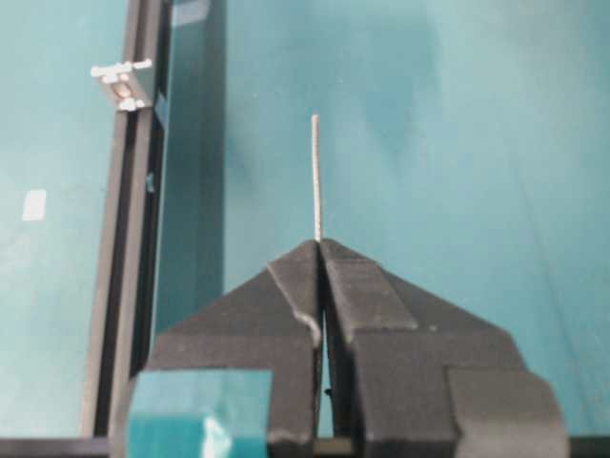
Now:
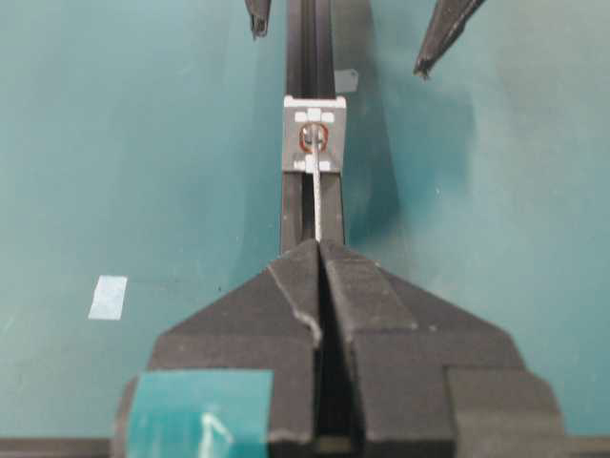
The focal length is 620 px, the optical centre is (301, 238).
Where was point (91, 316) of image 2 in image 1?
[23, 219]
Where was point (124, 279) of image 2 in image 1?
[44, 191]
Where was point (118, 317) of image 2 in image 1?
[42, 216]
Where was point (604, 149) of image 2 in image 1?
[389, 39]
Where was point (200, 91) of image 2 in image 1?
[92, 40]
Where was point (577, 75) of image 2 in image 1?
out of view
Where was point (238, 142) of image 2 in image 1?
hidden
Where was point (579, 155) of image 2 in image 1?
[368, 48]
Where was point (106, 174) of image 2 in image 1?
[30, 119]
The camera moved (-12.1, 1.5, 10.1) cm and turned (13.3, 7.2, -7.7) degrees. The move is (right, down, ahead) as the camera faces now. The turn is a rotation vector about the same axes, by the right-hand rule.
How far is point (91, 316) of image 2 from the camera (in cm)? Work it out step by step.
Same point in image 1: (23, 219)
Lens distortion: small
With the camera's turn undone = (23, 219) rotated by (-13.3, -7.2, 7.7) degrees = (-86, 322)
Disparity in x = -86 - 91 = -177 px
Pixels from centre = -86 - 301 = -387 px
Depth = (focal length * move right - pixels from centre * move ahead) / disparity = (620 * (-12.1) - (-387) * 10.1) / (-177) = (-7502 - (-3908.7)) / (-177) = -3593.3 / (-177) = 20.3 cm
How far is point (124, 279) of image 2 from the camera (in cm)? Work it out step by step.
Same point in image 1: (44, 191)
Lens distortion: small
With the camera's turn undone = (44, 191) rotated by (-13.3, -7.2, 7.7) degrees = (-54, 295)
Disparity in x = -54 - 124 = -178 px
Pixels from centre = -54 - 301 = -355 px
Depth = (focal length * move right - pixels from centre * move ahead) / disparity = (620 * (-12.1) - (-355) * 10.1) / (-178) = (-7502 - (-3585.5)) / (-178) = -3916.5 / (-178) = 22.0 cm
